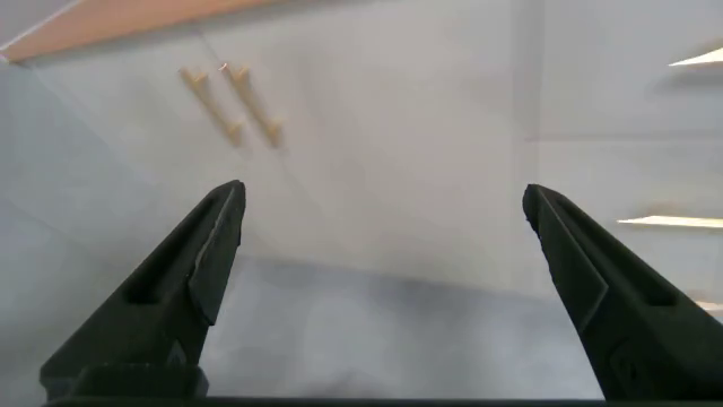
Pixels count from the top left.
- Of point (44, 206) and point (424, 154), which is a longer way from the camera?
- point (44, 206)
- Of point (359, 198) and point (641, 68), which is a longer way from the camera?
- point (359, 198)
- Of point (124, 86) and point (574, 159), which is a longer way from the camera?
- point (124, 86)
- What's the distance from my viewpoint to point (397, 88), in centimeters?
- 47 cm
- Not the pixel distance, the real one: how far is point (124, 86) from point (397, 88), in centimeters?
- 47 cm
